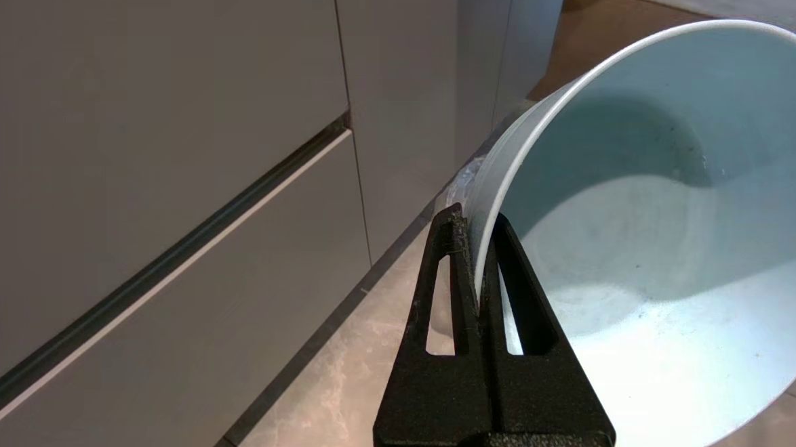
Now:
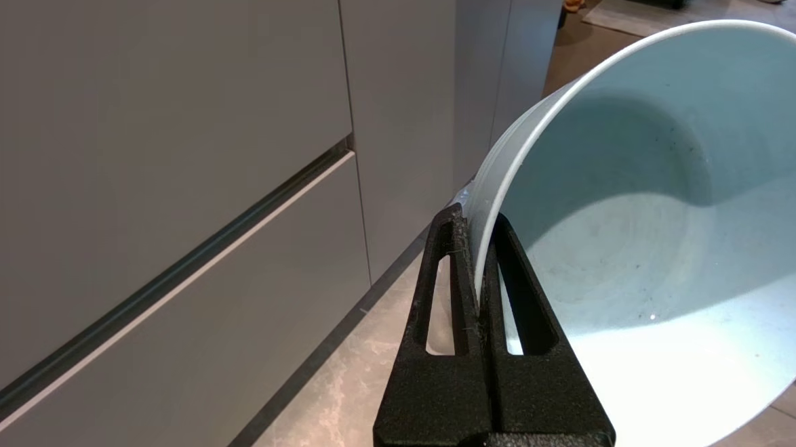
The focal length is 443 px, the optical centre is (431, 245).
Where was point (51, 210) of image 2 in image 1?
[24, 202]
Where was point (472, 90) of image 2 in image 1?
[475, 62]
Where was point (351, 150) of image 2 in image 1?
[348, 128]
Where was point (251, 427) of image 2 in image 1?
[253, 408]
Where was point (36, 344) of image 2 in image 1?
[19, 341]
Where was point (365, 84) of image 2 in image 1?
[361, 59]
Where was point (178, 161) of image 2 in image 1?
[162, 146]
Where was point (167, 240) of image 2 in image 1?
[155, 229]
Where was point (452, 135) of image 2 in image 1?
[454, 110]
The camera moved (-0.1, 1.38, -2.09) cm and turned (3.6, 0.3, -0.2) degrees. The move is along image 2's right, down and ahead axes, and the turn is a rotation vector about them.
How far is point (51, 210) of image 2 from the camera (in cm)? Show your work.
Match in image 1: (24, 202)
Lens distortion: small
Without the rotation = (24, 202) rotated by (-3.6, -0.3, 0.2) degrees = (22, 228)
Parallax in x = 22 - 51 = -29 px
Pixels from centre = 22 - 431 = -409 px
Depth = (focal length * move right - pixels from centre * move ahead) / parallax = (443 * (-0.1) - (-409) * (-2.09)) / (-29) = (-44.3 - 854.81) / (-29) = -899.11 / (-29) = 31.0 cm
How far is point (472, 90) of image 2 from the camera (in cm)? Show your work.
Match in image 1: (475, 62)
Lens distortion: small
Without the rotation = (475, 62) rotated by (-3.6, -0.3, 0.2) degrees = (472, 94)
Parallax in y = 94 - 90 = 4 px, too small to triangulate
Depth by eye ≈ 86.5 cm
